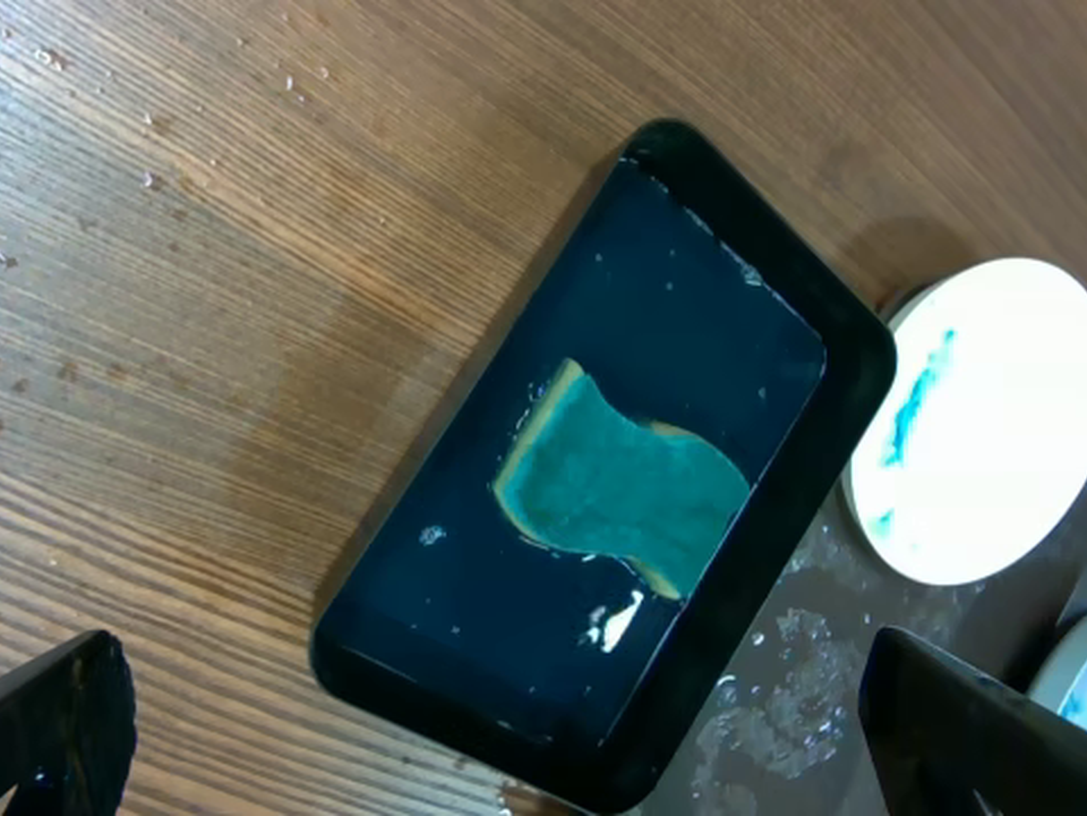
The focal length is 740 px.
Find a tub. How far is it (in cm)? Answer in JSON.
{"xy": [454, 635], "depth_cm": 33.4}
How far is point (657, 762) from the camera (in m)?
0.357
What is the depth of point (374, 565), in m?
0.317
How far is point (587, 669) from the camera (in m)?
0.362
